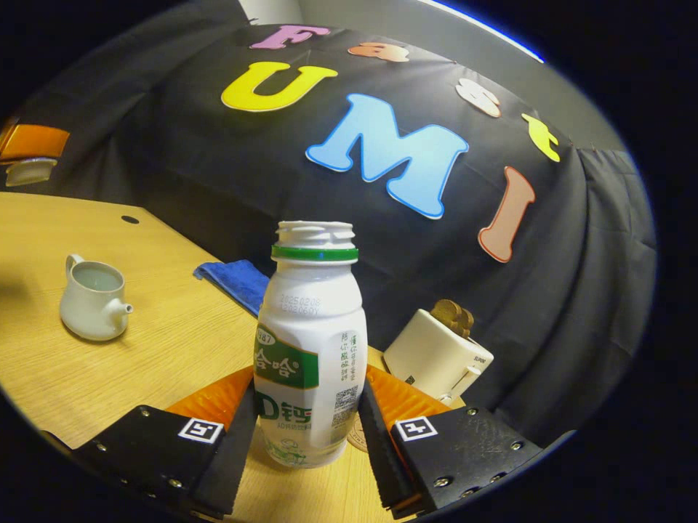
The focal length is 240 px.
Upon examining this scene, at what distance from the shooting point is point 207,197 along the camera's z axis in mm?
508

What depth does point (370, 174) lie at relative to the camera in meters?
0.506

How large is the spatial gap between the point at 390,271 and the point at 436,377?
0.941ft

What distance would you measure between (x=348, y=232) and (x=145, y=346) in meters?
0.273

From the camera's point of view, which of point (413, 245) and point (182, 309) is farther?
point (413, 245)

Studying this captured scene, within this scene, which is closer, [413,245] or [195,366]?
[195,366]

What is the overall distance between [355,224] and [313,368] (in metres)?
0.458

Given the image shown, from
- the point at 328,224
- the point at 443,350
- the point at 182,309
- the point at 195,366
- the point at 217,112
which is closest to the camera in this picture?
the point at 328,224

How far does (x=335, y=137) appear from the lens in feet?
1.623

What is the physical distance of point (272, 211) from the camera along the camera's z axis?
0.514 meters

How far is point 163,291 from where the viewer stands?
0.973ft

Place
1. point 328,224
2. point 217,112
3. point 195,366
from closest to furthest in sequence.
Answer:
1. point 328,224
2. point 195,366
3. point 217,112

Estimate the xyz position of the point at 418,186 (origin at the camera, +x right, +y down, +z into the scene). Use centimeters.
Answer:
(17.2, -20.1, 51.4)

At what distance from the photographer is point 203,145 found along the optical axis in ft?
1.597

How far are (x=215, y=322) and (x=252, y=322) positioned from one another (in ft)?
0.248

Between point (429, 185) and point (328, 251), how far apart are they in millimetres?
515

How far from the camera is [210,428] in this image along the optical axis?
0.052 metres

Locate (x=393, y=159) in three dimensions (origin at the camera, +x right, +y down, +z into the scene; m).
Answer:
(0.117, -0.276, 0.505)

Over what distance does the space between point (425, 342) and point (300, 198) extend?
1.431 ft

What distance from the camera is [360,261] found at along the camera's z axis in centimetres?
53.0

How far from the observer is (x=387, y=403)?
0.303 ft

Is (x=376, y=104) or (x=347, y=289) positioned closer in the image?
(x=347, y=289)

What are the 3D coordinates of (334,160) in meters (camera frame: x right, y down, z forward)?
(-0.026, -0.268, 0.499)
